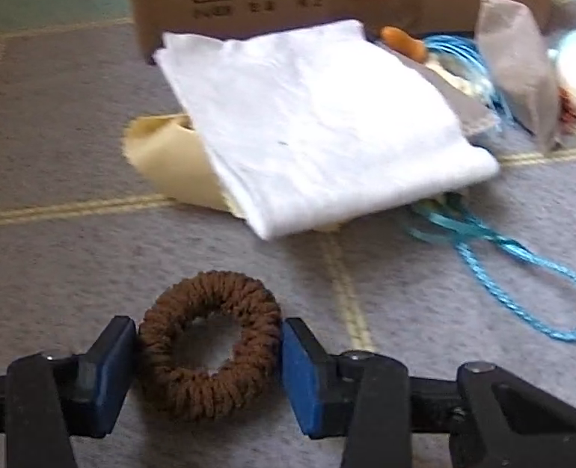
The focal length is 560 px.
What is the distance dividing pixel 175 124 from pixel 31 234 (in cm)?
7.0

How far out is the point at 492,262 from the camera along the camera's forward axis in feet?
0.659

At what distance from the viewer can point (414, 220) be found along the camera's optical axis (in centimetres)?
21.1

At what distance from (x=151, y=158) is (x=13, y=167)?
2.93 inches

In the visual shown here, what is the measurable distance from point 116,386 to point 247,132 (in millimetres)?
98

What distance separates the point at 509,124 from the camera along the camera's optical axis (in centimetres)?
26.0

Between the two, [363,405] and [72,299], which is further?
[72,299]

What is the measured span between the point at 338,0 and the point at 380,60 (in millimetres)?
65

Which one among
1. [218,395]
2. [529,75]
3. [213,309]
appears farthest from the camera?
[529,75]

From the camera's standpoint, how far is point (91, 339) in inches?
6.69

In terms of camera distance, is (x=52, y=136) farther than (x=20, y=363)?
Yes

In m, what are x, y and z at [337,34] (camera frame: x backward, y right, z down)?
(-0.241, 0.024, -0.089)

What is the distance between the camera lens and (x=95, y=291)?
182 mm

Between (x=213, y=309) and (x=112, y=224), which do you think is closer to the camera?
(x=213, y=309)

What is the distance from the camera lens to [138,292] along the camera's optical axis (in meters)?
0.183

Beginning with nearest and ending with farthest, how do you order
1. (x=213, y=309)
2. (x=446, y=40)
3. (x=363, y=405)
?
(x=363, y=405), (x=213, y=309), (x=446, y=40)

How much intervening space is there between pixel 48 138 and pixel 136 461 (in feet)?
0.506

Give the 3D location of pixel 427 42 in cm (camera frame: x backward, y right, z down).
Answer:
(-27.6, 7.6, -9.9)

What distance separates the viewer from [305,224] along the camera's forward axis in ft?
0.526

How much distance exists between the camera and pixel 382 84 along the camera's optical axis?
21.6 cm

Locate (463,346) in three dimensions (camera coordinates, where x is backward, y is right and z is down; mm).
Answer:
(-177, 59, 38)

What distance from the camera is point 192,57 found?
207mm
